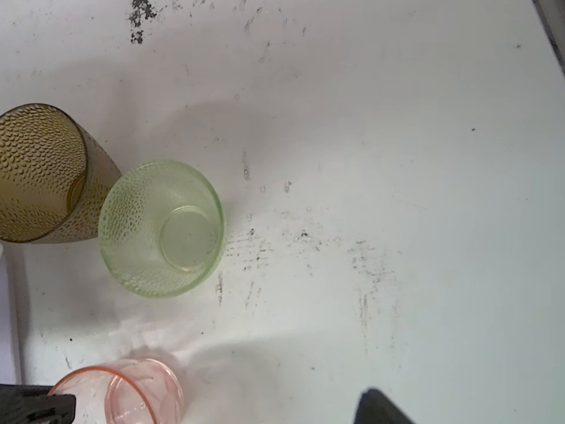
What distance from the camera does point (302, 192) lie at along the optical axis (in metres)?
0.298

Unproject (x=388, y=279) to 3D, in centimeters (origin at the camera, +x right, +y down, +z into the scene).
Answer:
(6.5, 4.1, 29.1)

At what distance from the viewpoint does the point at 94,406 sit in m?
0.275

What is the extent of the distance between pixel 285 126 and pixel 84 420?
24.9 centimetres

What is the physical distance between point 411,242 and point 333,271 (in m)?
0.053

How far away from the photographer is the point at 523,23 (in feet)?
1.034

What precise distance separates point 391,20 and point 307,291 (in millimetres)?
197

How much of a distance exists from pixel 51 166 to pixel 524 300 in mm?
323

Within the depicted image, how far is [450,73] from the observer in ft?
1.018

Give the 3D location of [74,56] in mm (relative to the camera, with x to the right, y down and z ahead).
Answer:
(-181, -128, 311)

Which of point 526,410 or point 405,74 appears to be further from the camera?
point 405,74

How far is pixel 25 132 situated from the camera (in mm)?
220

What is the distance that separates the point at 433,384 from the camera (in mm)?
283

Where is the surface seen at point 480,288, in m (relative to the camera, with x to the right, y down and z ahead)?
(0.119, 0.044, 0.291)

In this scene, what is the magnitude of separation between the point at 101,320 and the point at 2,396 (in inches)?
8.58

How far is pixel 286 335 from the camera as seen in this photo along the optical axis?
0.934ft

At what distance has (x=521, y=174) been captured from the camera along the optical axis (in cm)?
30.1

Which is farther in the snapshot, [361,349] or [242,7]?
[242,7]

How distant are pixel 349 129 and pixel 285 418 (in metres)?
0.191

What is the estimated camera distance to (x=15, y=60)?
31.0cm

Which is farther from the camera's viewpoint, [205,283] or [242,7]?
[242,7]
